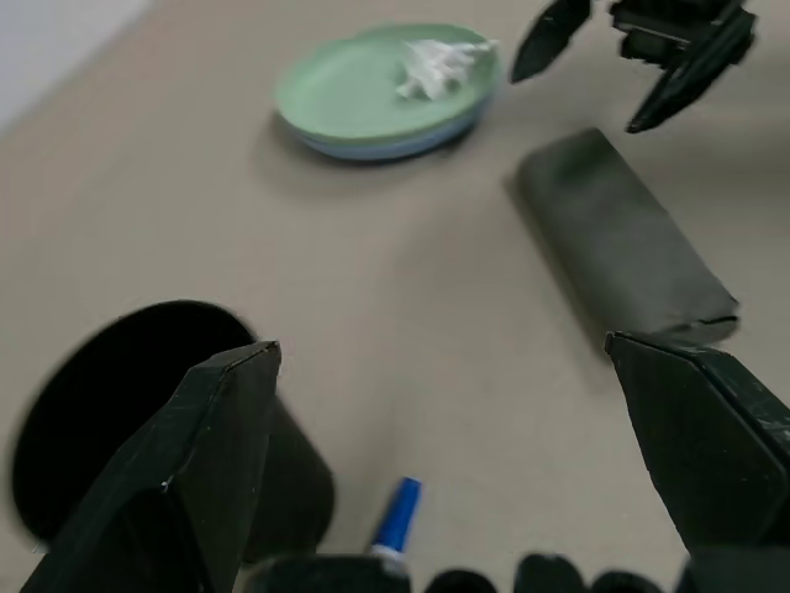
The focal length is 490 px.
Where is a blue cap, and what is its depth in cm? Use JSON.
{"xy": [393, 531], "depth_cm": 21.3}
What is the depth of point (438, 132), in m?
0.348
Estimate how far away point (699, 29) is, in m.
0.252
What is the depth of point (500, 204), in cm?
31.6
